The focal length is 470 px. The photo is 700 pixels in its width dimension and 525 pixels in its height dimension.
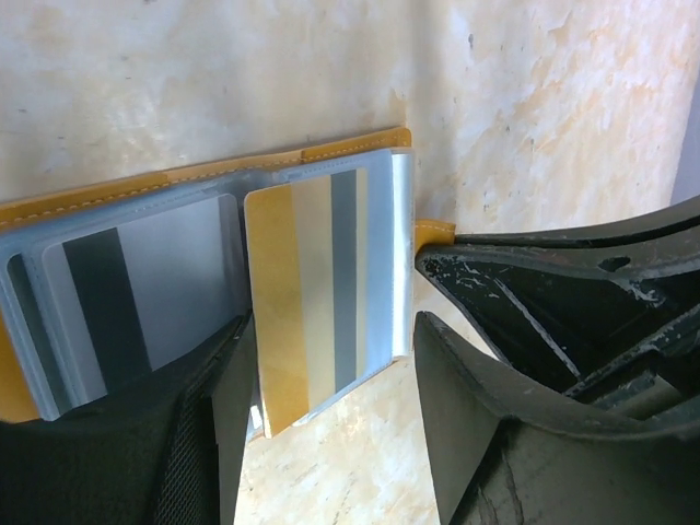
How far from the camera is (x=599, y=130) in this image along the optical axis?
0.329 meters

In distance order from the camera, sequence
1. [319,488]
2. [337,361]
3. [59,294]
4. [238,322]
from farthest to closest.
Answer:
[319,488]
[337,361]
[238,322]
[59,294]

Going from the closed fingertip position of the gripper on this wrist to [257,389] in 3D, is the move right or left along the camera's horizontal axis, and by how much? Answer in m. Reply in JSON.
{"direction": "left", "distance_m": 0.025}

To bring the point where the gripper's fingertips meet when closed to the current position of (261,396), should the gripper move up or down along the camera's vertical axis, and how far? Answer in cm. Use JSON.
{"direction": "down", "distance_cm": 2.5}

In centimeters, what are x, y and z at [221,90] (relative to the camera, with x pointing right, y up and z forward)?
(-3.7, 5.0, 13.5)

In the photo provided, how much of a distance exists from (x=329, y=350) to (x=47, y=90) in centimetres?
11.8

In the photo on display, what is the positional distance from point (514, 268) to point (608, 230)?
38mm

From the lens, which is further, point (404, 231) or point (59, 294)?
point (404, 231)

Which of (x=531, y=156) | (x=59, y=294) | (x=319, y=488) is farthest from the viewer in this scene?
(x=531, y=156)

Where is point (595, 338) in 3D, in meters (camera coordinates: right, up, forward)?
(0.088, -0.027, 0.172)

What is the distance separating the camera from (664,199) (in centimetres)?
48.9

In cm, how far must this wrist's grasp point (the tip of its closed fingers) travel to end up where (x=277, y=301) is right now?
1.9

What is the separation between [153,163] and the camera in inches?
4.99

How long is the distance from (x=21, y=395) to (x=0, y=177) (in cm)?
5.5

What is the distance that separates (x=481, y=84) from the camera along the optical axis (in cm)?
22.1

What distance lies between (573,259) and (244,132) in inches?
4.70

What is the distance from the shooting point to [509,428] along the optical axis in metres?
0.068

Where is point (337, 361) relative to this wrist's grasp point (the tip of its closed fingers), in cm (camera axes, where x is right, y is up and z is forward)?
(0.0, -1.8, 3.2)

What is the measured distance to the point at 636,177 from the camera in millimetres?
410

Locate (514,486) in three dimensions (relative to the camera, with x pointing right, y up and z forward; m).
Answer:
(0.022, -0.031, 0.065)

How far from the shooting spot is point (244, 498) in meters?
0.185

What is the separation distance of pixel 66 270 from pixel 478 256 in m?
0.141

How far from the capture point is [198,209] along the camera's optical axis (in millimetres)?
131

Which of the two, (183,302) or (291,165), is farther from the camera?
(291,165)

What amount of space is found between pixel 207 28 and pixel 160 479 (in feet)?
0.373

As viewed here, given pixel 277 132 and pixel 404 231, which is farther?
pixel 404 231

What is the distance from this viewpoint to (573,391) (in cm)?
17.1
